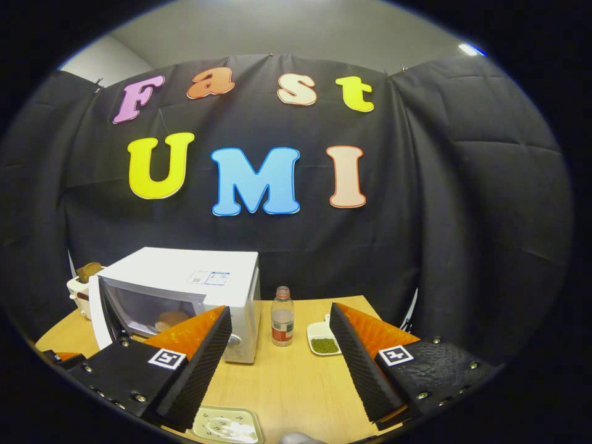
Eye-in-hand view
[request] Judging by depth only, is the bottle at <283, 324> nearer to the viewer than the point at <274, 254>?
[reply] Yes.
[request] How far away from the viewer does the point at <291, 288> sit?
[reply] 77.8cm from the camera.
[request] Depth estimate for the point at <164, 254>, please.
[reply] Its depth is about 48.2cm.
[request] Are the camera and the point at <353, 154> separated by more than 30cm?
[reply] Yes.
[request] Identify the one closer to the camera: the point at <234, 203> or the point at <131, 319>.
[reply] The point at <131, 319> is closer.
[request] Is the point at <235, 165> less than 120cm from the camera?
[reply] Yes.
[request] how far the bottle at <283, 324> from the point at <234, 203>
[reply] Somewhere around 51.1cm.
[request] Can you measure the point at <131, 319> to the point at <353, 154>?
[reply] About 102.6cm, straight-line.
